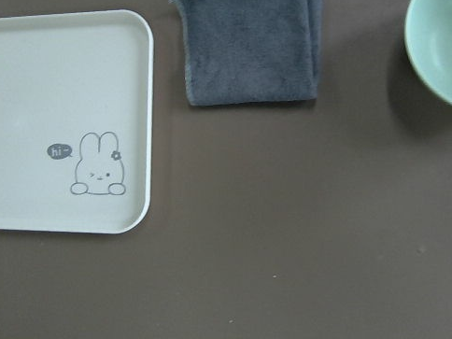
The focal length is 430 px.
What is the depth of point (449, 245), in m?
0.367
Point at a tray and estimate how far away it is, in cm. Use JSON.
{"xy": [55, 88], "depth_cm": 45.1}
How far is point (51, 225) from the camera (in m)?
0.437
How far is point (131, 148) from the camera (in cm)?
42.7
